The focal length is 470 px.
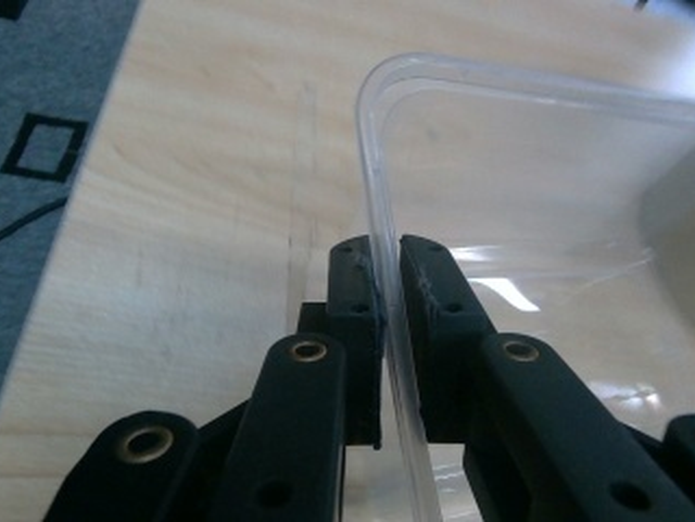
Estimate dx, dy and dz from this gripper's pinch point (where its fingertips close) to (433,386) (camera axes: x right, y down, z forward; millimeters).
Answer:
(6, 13, -35)

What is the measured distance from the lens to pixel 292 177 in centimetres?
19.4

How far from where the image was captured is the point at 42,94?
2.884 feet

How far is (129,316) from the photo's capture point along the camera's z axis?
0.149 m

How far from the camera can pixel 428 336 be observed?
77mm

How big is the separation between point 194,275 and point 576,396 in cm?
13.1

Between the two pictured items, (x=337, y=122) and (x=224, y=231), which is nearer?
(x=224, y=231)

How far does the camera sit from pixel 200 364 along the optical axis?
149 mm

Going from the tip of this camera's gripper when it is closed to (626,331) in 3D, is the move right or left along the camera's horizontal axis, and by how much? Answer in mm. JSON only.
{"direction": "right", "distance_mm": 116}

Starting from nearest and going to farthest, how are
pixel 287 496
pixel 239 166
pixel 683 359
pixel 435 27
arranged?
pixel 287 496 → pixel 239 166 → pixel 683 359 → pixel 435 27

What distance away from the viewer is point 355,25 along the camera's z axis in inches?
10.05

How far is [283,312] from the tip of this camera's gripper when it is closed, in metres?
0.061

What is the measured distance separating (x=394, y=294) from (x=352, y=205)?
110 mm

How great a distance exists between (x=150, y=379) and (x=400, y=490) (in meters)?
0.084

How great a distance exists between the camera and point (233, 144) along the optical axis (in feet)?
0.631

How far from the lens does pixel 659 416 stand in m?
0.196

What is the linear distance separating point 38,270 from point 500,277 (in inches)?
30.36

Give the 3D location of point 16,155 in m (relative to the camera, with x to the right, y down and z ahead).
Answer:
(-0.579, -0.184, 0.809)

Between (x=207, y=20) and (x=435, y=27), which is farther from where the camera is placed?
(x=435, y=27)

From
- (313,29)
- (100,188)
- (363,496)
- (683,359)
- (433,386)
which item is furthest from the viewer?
(313,29)

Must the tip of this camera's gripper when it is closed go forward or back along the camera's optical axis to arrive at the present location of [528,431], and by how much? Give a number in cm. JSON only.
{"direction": "back", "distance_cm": 5.7}

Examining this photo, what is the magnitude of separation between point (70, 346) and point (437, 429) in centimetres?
11.5

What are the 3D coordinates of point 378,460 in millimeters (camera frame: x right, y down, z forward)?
(10, 63, 149)

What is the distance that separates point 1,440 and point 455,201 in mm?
176

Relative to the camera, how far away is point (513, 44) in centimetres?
29.5

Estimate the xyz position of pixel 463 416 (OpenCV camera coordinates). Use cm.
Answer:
(1.9, 2.6, 7.9)
